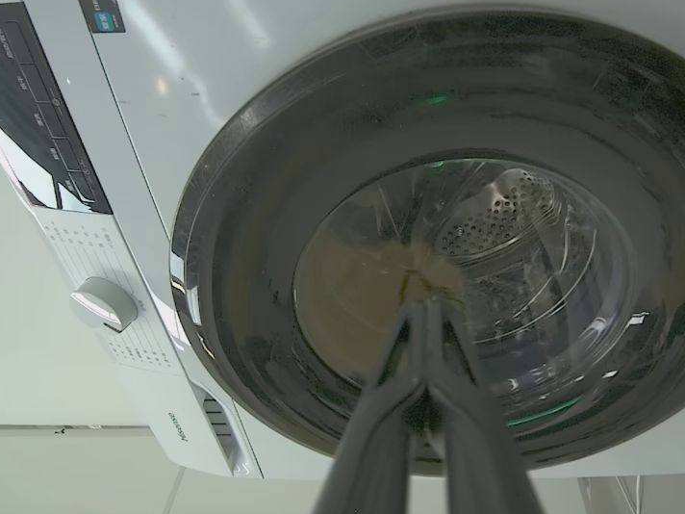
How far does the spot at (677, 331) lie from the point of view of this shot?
14.8 in

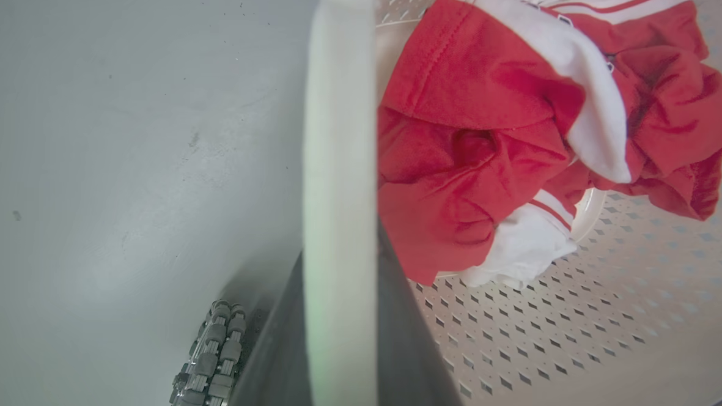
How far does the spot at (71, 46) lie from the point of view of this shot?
13.0 in

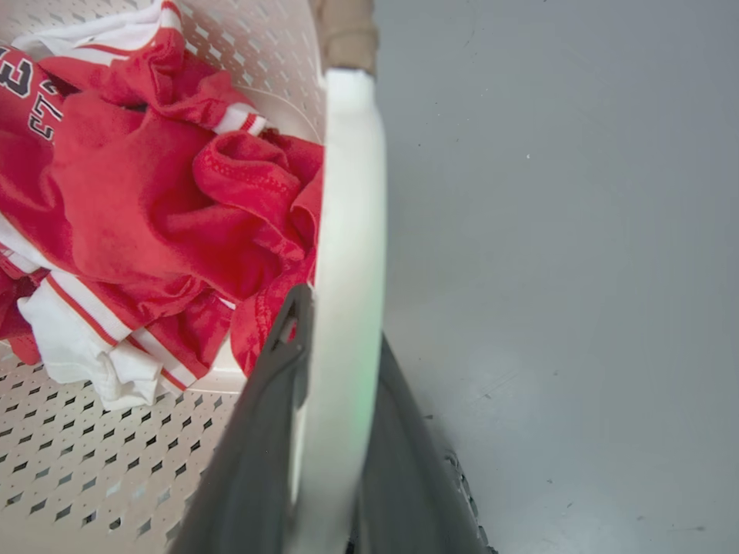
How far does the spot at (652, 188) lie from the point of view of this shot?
16.7 in

